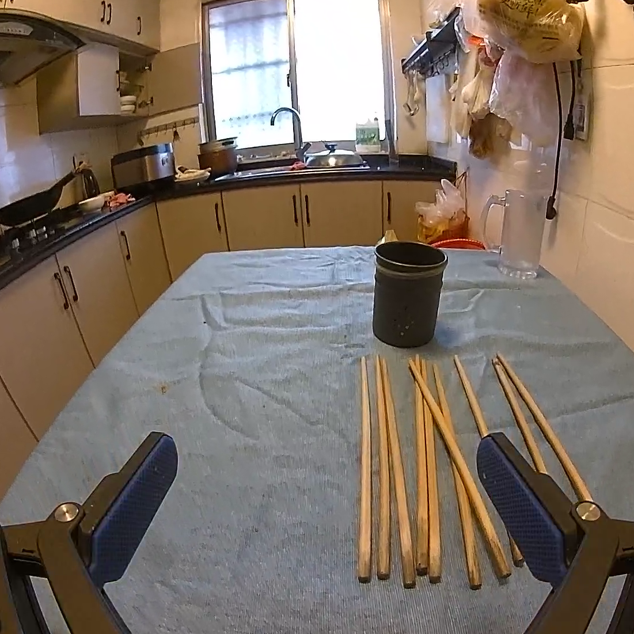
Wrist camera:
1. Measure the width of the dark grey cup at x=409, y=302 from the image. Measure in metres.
About 0.07 m.
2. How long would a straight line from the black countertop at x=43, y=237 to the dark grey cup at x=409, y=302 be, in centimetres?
Around 129 cm.
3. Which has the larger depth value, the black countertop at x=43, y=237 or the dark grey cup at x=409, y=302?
The black countertop is more distant.
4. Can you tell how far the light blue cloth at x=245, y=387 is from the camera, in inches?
About 13 in.
